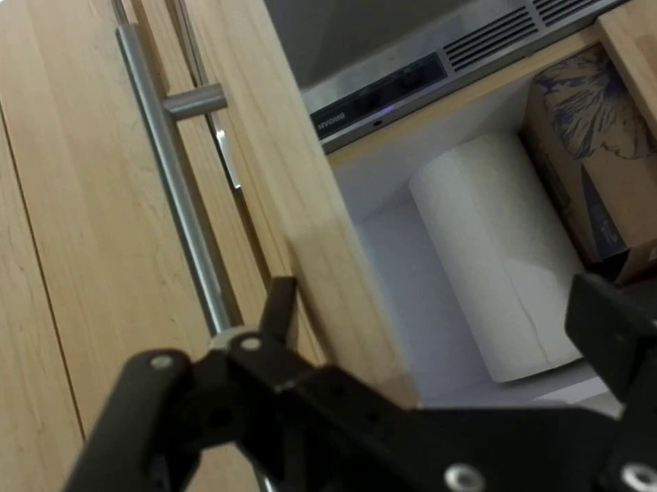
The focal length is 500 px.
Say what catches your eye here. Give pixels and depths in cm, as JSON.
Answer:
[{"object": "cardboard box", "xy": [621, 178], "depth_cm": 44.8}]

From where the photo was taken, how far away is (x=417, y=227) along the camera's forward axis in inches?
28.82

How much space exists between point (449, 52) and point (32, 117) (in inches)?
19.42

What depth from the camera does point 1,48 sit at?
0.645 metres

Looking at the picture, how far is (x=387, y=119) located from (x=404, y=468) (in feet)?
1.504

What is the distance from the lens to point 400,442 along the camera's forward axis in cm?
7.7

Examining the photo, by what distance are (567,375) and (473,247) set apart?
0.569ft

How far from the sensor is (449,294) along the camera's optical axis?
2.323 ft

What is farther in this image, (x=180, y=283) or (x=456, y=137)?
(x=456, y=137)

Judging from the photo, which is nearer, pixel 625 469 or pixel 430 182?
pixel 625 469

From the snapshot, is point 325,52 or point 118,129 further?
point 118,129

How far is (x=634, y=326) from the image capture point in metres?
0.125

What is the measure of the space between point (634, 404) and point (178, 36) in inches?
23.61

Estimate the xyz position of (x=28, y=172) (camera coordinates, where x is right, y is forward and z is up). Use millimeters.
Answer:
(-357, 610, 88)

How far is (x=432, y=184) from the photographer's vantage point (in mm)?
632

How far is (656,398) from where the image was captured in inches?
3.47

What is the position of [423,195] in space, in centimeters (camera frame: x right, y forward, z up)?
(12.4, 65.3, 6.6)

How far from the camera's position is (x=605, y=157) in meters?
0.454
